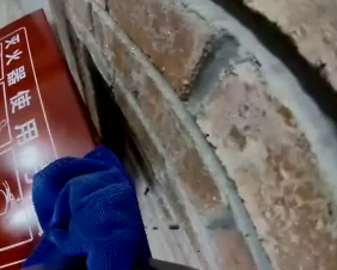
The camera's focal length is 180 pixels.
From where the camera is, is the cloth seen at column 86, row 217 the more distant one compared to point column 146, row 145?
no
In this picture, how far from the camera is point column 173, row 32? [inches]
3.8 in
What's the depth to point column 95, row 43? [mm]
224 mm
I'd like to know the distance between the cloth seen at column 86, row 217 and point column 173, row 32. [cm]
11.0 cm
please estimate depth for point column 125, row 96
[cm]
20.1 cm
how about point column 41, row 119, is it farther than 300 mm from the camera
no
